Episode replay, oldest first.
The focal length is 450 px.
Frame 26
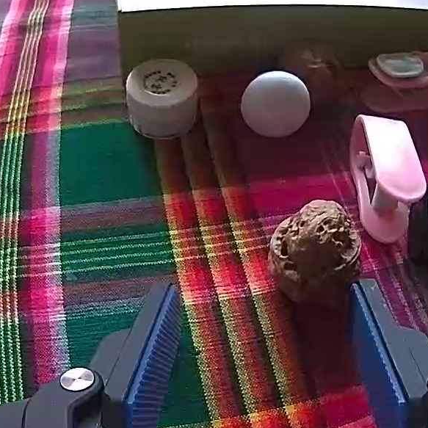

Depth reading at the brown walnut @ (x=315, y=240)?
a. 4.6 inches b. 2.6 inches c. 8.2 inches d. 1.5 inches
a
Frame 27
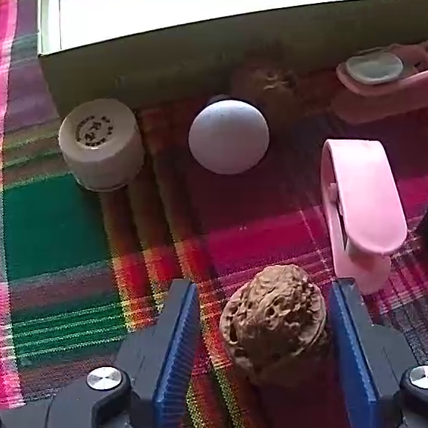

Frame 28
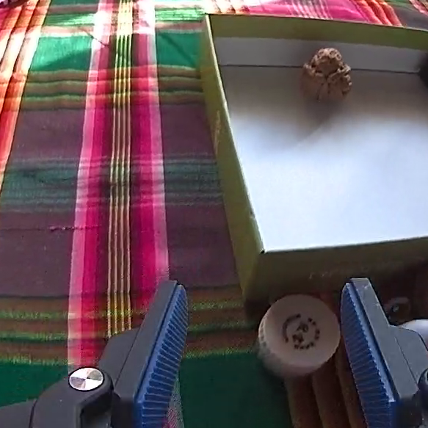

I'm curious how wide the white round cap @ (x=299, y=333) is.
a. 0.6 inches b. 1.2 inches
b
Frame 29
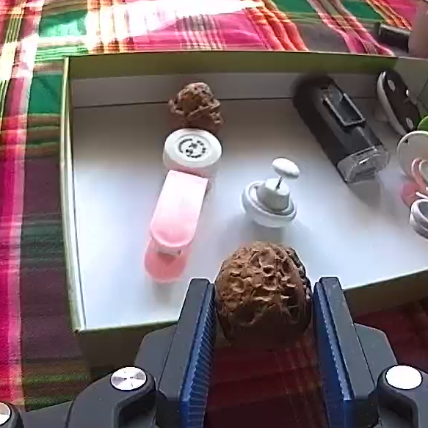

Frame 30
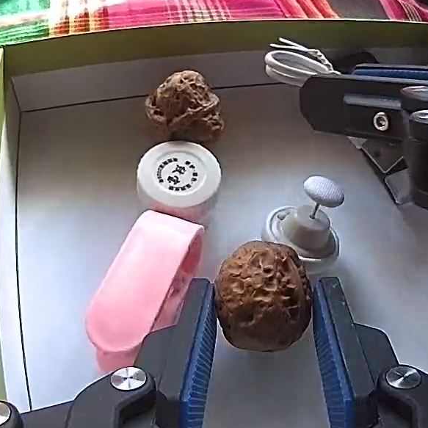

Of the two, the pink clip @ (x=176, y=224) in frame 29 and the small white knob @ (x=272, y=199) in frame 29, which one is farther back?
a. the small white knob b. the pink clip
a
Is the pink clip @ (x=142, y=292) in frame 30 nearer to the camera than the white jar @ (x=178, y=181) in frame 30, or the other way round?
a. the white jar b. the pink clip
b
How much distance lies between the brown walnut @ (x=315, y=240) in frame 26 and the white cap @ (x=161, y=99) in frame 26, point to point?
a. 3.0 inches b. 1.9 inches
a
